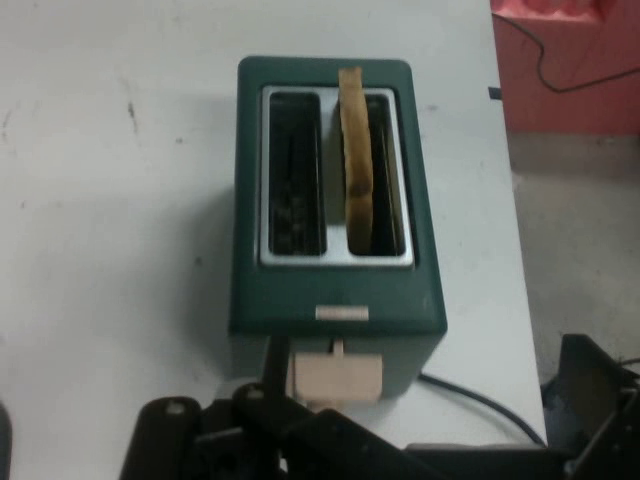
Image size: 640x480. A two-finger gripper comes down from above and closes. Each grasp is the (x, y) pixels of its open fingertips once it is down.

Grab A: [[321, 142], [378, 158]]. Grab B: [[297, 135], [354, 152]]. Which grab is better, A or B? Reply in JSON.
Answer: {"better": "A", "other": "finger_hits_object"}

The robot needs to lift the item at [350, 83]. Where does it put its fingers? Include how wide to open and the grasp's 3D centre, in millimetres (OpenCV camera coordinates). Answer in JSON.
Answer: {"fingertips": [[318, 144], [378, 142]], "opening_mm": 38, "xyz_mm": [17, -59, 374]}

